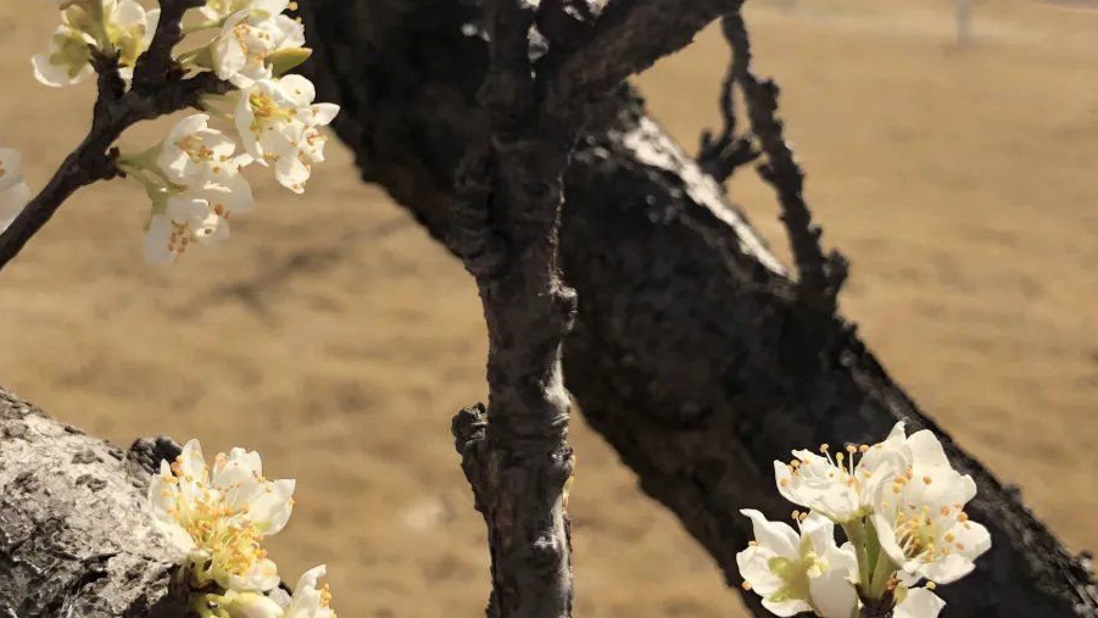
Q1. Estimate the true distance between the pear blossom at (893, 516) and the white flower cluster at (207, 42).
[A] 2.7 in
[B] 12.5 in
[C] 1.3 in
[D] 5.8 in
A1. D

Q2. Need depth of the pear blossom at (893, 516) from the camera.
[A] 10.5 in
[B] 5.8 in
[C] 3.2 in
[D] 1.8 in
A2. A

Q3. What's the depth of the white flower cluster at (207, 42) in this frame?
[A] 11.7 in
[B] 6.4 in
[C] 3.5 in
A3. A

Q4. Checking: how far is the dark branch fork at (534, 444) from the spot at (16, 508)?
[A] 4.0 in
[B] 2.4 in
A4. A

Q5. Tell me how far it is between the spot at (503, 249) and the spot at (51, 602).
[A] 18.6 in
[B] 8.8 in
[C] 4.1 in
A5. C

